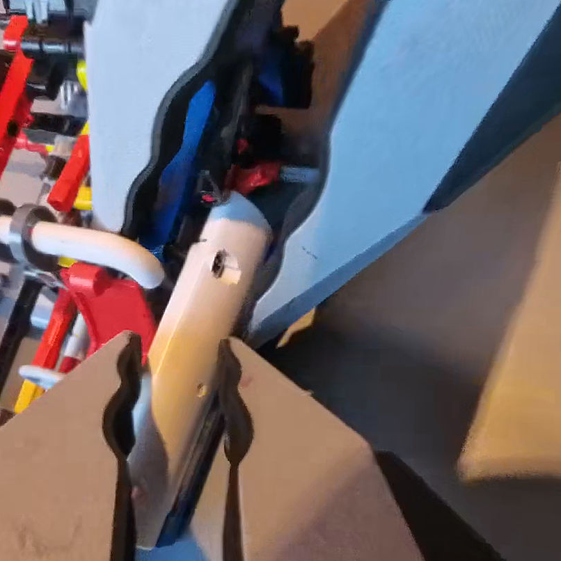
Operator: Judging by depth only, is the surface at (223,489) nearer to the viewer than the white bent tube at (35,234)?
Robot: nope
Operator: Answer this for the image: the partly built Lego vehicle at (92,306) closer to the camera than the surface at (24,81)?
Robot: yep
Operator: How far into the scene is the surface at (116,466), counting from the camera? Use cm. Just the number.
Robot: 8.3
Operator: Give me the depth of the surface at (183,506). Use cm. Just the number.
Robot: 15.0
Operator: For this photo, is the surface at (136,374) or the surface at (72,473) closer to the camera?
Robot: surface at (72,473)
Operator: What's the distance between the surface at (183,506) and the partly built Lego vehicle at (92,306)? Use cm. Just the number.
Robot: 6.2
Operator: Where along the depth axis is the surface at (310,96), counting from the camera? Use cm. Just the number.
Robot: 20.7
